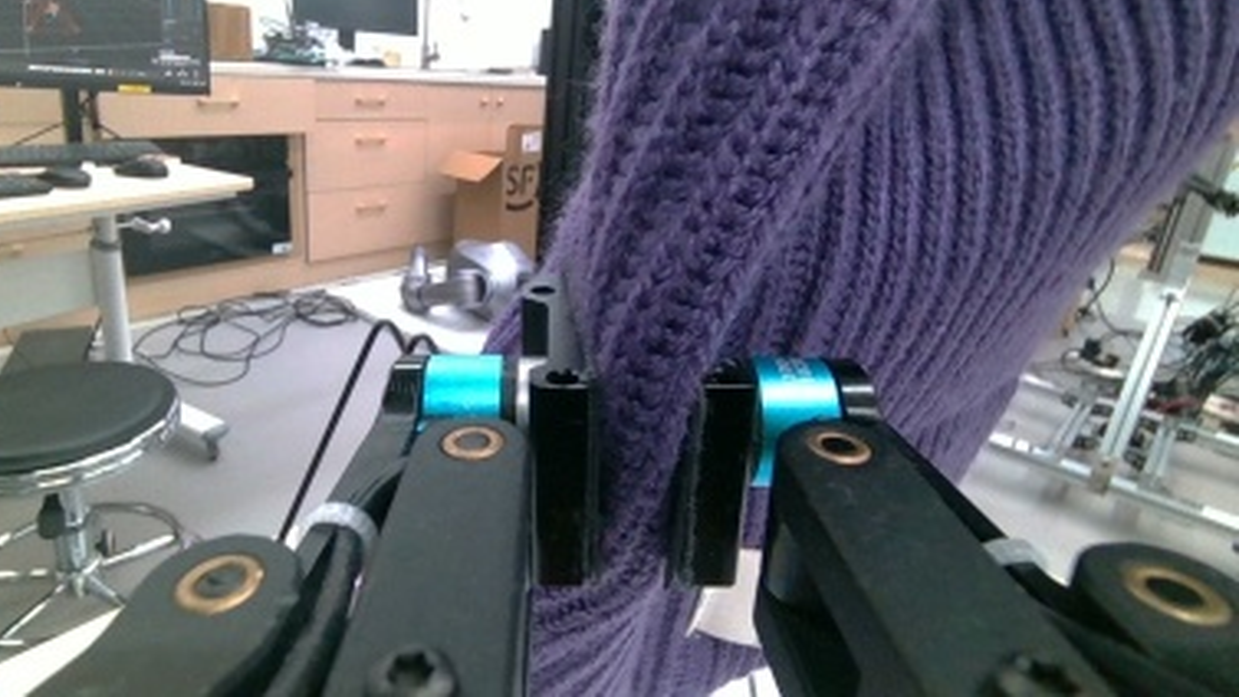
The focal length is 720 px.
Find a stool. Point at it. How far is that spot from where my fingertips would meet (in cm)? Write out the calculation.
Where the fingertips would meet: at (603, 348), depth ≈ 11.4 cm
Stool: at (50, 425), depth ≈ 95.3 cm
Ahead = object depth − fingertip depth = 95.3 − 11.4 = 83.9 cm
Right of the fingertips ≈ -67.2 cm
Down from the fingertips ≈ 16.0 cm
Distance = √(ahead² + right² + down²) = √(83.9² + (-67.2)² + 16.0²) = 108.7 cm
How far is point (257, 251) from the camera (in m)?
2.734
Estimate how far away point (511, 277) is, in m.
2.448
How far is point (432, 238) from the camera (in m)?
3.272
